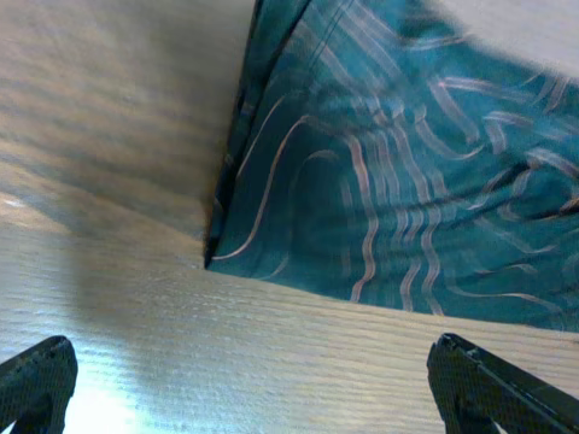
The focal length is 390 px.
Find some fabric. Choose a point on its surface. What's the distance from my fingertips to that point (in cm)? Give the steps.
Where the fingertips would meet: at (250, 355), depth ≈ 9.5 cm
Fabric: at (426, 188), depth ≈ 20.6 cm
Forward = object depth − fingertip depth = 20.6 − 9.5 = 11.1 cm
Right of the fingertips ≈ 9.2 cm
Down from the fingertips ≈ -4.9 cm
Straight-line distance = √(forward² + right² + down²) = √(11.1² + 9.2² + (-4.9)²) = 15.2 cm
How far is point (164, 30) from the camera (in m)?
0.191
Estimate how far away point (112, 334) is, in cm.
17.1
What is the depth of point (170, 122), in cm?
18.7
